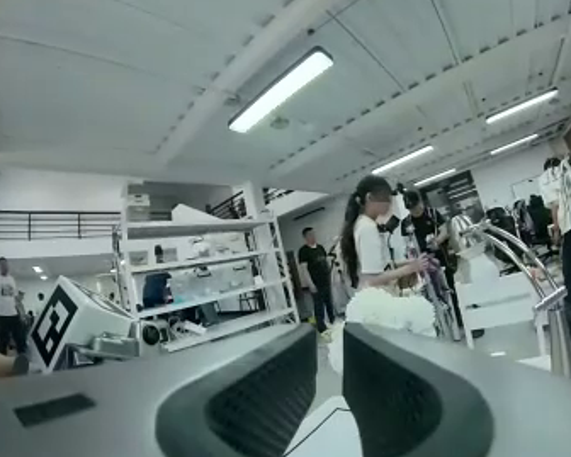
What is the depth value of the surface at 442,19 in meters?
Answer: 1.55 m
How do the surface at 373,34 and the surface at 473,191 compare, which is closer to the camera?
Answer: the surface at 373,34
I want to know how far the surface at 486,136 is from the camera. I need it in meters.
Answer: 3.56 m
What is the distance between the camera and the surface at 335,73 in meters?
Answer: 2.26 m
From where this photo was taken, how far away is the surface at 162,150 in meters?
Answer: 3.02 m
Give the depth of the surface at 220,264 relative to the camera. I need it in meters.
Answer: 3.16 m
